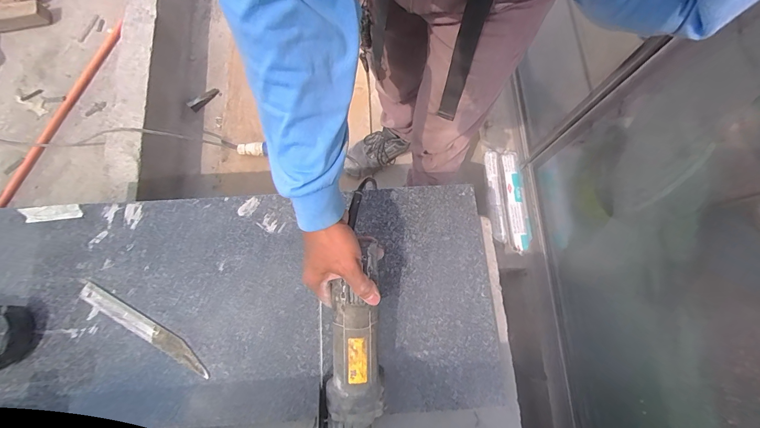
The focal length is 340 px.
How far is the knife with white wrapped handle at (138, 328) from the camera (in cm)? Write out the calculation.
Edge pixels: (80, 290), (210, 374)
Actual span ≈ 22.4 cm
Span in pixels = √((210 - 80)² + (374 - 290)²) = 155 px
Distance = focal length × actual span / span in pixels = 340 × 22.4 / 155 = 49.1 cm
